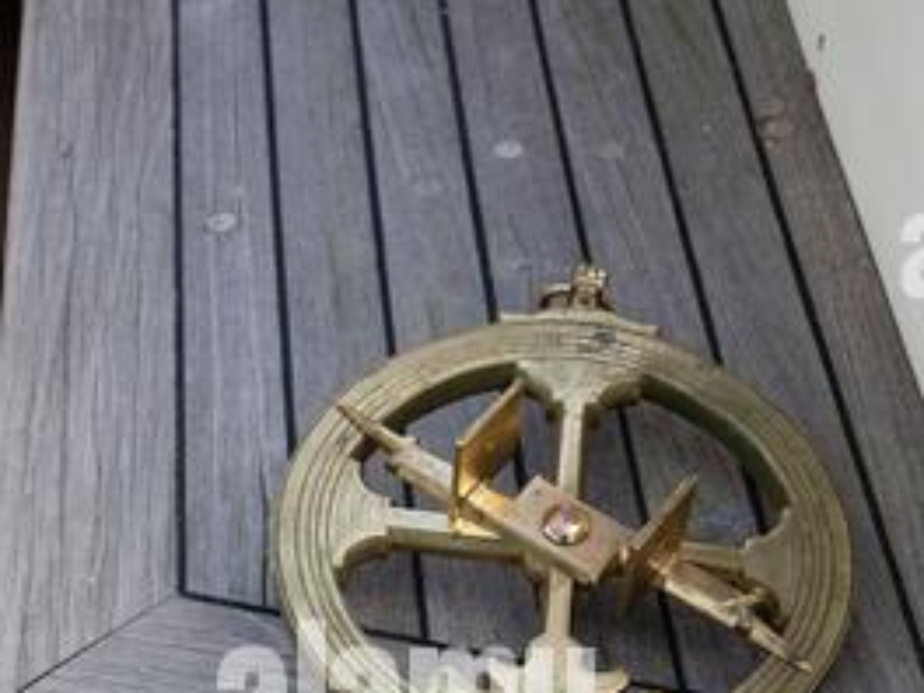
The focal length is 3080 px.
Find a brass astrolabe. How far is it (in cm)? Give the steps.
Pixel: (568, 554)
Endpoints: (295, 456), (834, 645)
Size in pixels = sqrt((834 - 295)^2 + (645 - 456)^2) = 571 px
Physical size ≈ 20.0 cm
Distance = focal length * physical size / size in pixels = 3080 * 20.0 / 571 = 107.9 cm
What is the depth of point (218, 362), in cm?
116.1
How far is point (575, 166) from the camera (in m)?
1.23
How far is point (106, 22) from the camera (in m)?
1.29
